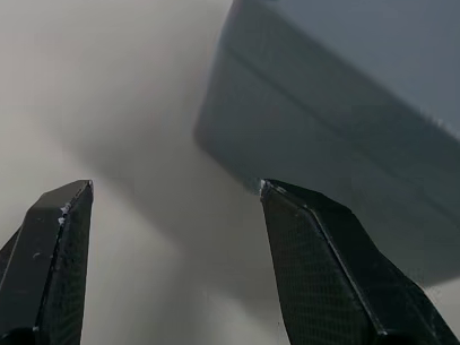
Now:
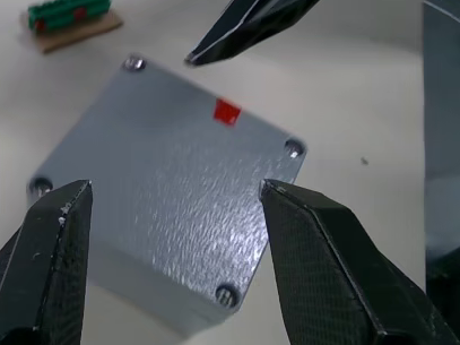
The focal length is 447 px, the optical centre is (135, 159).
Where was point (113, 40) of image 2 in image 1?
out of view
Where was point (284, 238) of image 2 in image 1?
on the gripper
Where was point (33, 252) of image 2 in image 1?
on the gripper
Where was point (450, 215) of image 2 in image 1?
out of view
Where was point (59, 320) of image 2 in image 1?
on the gripper
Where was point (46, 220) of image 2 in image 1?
on the gripper
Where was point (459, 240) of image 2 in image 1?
out of view
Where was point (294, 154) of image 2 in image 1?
out of view
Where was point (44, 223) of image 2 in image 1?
on the gripper
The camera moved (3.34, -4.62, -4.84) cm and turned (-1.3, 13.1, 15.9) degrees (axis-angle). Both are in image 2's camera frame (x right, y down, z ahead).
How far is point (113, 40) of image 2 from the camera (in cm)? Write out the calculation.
Match in image 1: out of view, so can't triangulate
Depth ≈ 25.2 cm
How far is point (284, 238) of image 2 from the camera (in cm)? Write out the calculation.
Match in image 1: it moves with the camera, so can't triangulate
Depth ≈ 8.7 cm
